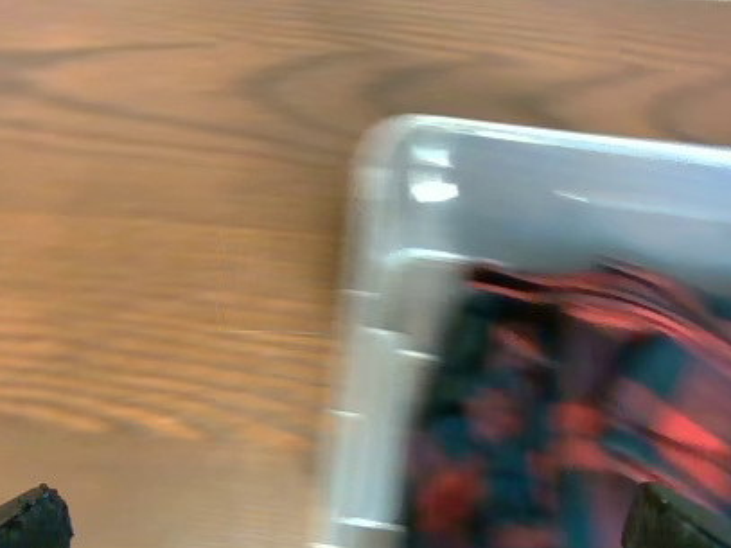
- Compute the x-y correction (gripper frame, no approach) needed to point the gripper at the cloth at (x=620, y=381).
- right: 13.8 centimeters / down: 8.1 centimeters
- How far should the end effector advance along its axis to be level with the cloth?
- 16.5 centimeters
